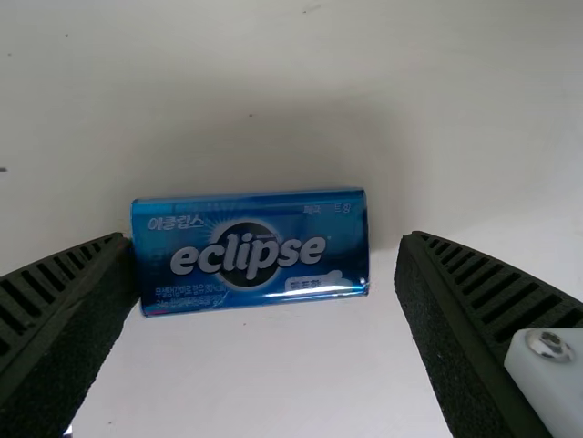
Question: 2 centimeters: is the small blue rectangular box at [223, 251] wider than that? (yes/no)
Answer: yes

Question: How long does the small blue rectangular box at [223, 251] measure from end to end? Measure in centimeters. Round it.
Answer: approx. 7 centimeters

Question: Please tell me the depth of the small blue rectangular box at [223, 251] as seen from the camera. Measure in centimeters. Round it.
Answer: approx. 11 centimeters

